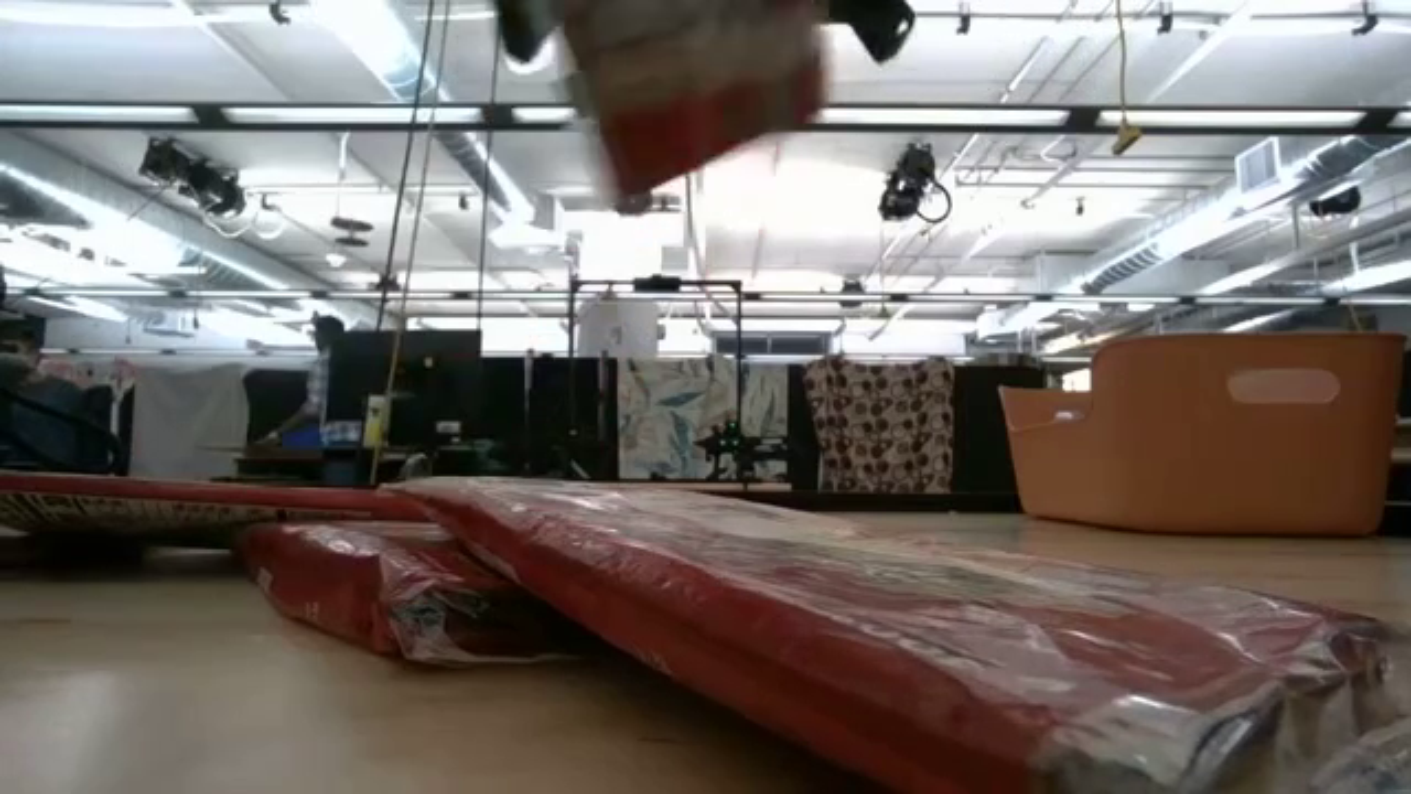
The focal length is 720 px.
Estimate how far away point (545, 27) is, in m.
0.412
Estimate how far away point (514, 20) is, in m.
0.383
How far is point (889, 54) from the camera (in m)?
0.486
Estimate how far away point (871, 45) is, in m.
0.492
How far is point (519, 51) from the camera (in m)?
0.404
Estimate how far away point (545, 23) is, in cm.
41.3
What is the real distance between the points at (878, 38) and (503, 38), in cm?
25.3
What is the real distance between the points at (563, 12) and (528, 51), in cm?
4.2
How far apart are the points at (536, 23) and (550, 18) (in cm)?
0.8
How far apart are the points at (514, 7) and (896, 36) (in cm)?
24.1
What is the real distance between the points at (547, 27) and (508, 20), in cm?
3.3
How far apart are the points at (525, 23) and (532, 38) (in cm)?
1.5
